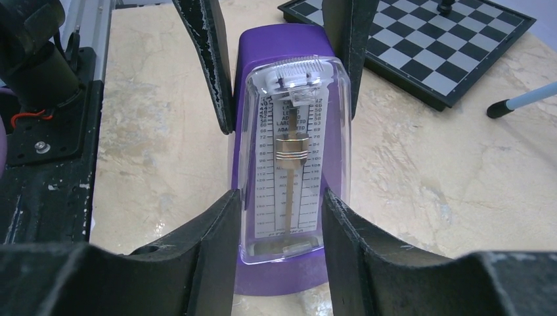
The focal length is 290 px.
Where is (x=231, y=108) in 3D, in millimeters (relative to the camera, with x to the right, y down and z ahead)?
(-23, -23, 126)

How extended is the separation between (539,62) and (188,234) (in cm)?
59.6

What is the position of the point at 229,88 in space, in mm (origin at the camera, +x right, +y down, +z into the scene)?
(-23, -31, 123)

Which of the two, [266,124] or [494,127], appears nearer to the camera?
[266,124]

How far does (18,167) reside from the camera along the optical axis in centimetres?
29.8

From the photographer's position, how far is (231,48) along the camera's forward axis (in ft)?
1.436

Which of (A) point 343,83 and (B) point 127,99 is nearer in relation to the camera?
(A) point 343,83

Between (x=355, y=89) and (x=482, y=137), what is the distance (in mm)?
317

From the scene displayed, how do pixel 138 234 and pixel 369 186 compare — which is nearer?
pixel 138 234

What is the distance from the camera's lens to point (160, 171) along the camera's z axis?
0.309 metres

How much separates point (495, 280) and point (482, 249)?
0.989 ft

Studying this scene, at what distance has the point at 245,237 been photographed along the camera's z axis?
0.162 meters

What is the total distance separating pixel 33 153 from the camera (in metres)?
0.303

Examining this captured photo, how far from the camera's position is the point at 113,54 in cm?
42.1

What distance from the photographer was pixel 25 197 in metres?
0.279

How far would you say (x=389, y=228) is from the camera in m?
0.281

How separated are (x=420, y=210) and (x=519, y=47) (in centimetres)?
39.5

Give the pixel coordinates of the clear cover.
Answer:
[292, 164]
